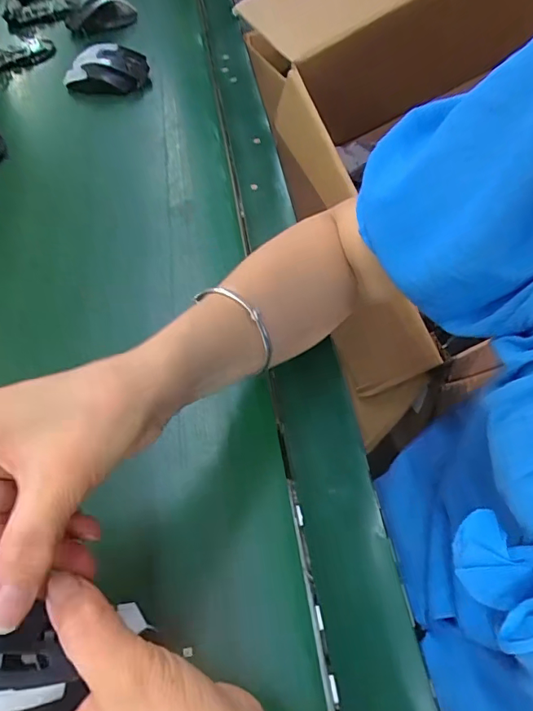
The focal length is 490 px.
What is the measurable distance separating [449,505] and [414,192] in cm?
25.4

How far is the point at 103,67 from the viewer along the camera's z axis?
2.091 ft

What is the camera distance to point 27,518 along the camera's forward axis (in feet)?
0.61

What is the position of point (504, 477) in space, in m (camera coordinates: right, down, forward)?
(0.124, 0.064, 0.258)

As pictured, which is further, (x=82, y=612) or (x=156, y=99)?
(x=156, y=99)

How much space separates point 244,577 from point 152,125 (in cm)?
60.1

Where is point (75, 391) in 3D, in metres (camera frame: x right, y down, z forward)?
(-0.081, 0.015, 0.210)

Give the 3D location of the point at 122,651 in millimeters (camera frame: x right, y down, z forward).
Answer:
(-54, 111, 186)

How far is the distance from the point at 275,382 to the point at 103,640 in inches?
8.05

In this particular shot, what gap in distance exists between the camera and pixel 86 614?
188 mm

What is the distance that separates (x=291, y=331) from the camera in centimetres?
34.0

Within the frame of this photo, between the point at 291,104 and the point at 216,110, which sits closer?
the point at 291,104

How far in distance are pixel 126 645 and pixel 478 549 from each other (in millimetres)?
186

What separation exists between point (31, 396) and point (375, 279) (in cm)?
24.3

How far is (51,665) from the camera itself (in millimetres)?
186

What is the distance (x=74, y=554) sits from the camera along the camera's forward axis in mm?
224

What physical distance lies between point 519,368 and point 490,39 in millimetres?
588

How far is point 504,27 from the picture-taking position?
2.055 feet

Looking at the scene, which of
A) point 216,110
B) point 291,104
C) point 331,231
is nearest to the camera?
point 331,231

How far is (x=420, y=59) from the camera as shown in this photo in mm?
601

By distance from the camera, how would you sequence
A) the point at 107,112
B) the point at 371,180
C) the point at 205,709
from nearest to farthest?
the point at 205,709 → the point at 371,180 → the point at 107,112

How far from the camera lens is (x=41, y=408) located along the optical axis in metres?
0.20

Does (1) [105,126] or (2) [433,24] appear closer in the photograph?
(2) [433,24]
